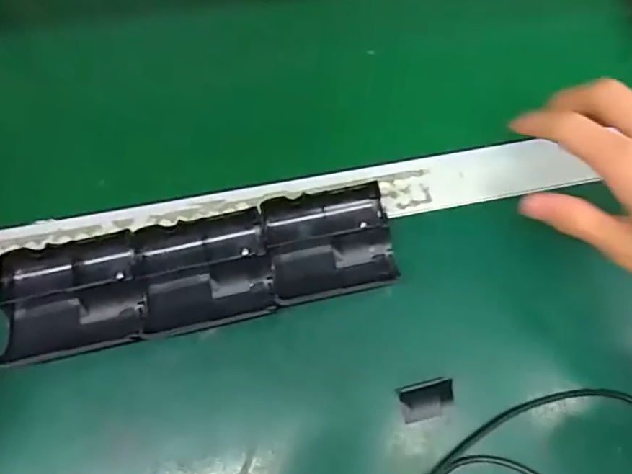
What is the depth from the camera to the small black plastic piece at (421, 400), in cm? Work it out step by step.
Edge pixels: (401, 407), (453, 392)
True size parallel to the image plane ≈ 3.2 cm
Size in the image = sqrt((453 - 401)^2 + (407 - 392)^2) = 54 px
Focal length ≈ 520 px
Distance = focal length * true size / size in the image = 520 * 3.2 / 54 = 30.8 cm
